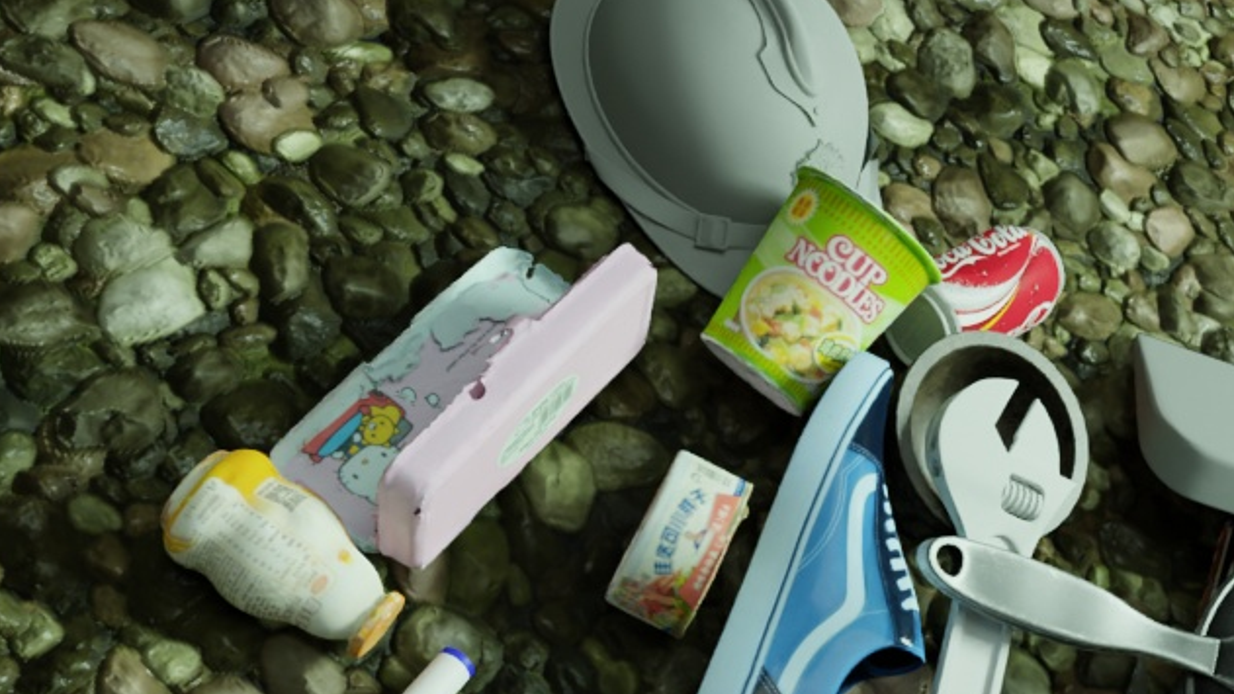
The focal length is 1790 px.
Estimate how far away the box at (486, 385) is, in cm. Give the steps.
Opposite edges: (637, 249), (350, 536)
Actual size ≈ 20.3 cm
Apparent size = √((637 - 350)² + (536 - 249)²) = 406 px
Distance from the camera = focal length × actual size / apparent size = 1790 × 20.3 / 406 = 89.5 cm
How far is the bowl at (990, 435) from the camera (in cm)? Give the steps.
Opposite edges: (993, 333), (994, 543)
Actual size ≈ 11.8 cm
Apparent size = √((994 - 993)² + (543 - 333)²) = 210 px
Distance from the camera = focal length × actual size / apparent size = 1790 × 11.8 / 210 = 100.6 cm
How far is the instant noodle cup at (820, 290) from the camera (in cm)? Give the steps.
Opposite edges: (883, 211), (753, 389)
Actual size ≈ 11.9 cm
Apparent size = √((883 - 753)² + (389 - 211)²) = 220 px
Distance from the camera = focal length × actual size / apparent size = 1790 × 11.9 / 220 = 96.8 cm
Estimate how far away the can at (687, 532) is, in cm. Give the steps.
Opposite edges: (719, 467), (641, 621)
Actual size ≈ 8.6 cm
Apparent size = √((719 - 641)² + (621 - 467)²) = 173 px
Distance from the camera = focal length × actual size / apparent size = 1790 × 8.6 / 173 = 89.0 cm
